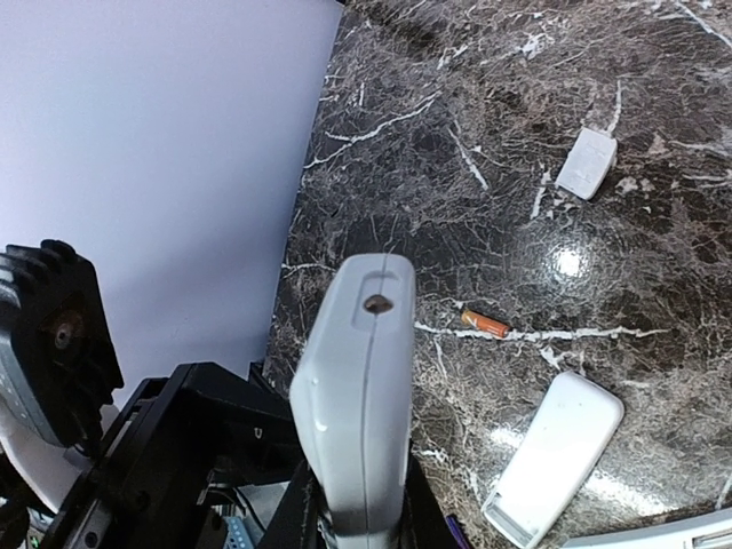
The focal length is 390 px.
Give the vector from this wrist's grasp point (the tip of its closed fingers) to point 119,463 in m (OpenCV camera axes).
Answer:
(-0.083, 0.014, 0.016)

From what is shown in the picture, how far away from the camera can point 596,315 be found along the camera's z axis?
0.742ft

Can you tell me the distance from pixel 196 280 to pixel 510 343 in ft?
1.604

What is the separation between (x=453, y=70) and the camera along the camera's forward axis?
0.360m

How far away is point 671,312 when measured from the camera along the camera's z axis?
0.600 ft

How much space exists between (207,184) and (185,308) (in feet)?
0.656

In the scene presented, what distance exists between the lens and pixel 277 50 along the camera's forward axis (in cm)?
59.3

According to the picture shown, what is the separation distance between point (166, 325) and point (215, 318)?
0.084 meters

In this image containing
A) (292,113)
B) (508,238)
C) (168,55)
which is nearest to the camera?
(508,238)

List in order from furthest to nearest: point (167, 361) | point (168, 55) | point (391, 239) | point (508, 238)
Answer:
1. point (167, 361)
2. point (168, 55)
3. point (391, 239)
4. point (508, 238)

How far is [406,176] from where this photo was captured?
1.322 ft

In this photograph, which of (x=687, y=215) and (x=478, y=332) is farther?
(x=478, y=332)

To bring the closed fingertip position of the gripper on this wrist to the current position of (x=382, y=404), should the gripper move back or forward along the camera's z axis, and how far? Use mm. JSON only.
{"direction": "back", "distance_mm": 42}

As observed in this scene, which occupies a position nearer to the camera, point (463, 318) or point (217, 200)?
point (463, 318)

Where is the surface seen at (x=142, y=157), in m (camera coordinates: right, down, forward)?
(-0.320, -0.177, 0.513)

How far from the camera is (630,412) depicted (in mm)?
194

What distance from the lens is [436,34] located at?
1.267ft

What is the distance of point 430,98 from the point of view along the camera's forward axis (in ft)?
1.259

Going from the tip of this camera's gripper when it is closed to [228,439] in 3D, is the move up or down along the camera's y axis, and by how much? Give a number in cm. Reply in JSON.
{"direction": "down", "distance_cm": 2.0}

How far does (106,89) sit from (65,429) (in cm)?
57.3

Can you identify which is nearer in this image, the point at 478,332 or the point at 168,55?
the point at 478,332

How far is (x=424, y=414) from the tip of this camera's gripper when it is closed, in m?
0.263

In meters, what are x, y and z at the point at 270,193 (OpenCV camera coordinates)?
(-0.141, -0.135, 0.633)

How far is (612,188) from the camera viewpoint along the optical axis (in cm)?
22.4

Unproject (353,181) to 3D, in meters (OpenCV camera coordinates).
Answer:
(-0.001, -0.118, 0.483)

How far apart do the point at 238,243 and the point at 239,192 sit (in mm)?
82

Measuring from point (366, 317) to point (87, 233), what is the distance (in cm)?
58.6
